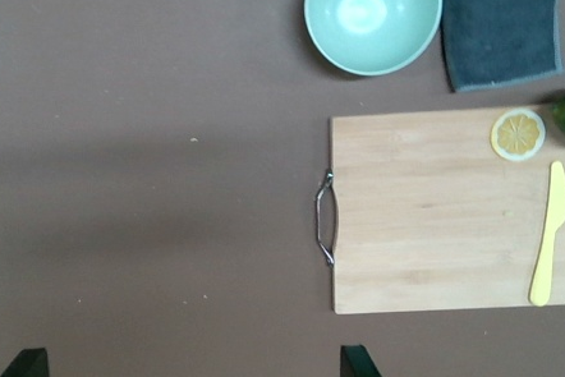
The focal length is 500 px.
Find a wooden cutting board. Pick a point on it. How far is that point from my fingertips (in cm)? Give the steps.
Where the fingertips would meet: pixel (196, 354), depth ≈ 16.4 cm
Wooden cutting board: pixel (440, 217), depth ≈ 56.7 cm
Ahead = object depth - fingertip depth = 56.7 - 16.4 = 40.3 cm
Right of the fingertips ≈ 25.4 cm
Down from the fingertips ≈ -1.0 cm
Distance = √(ahead² + right² + down²) = √(40.3² + 25.4² + (-1.0)²) = 47.6 cm
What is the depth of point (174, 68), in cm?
55.0
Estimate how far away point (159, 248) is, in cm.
59.4
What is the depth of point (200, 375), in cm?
62.8
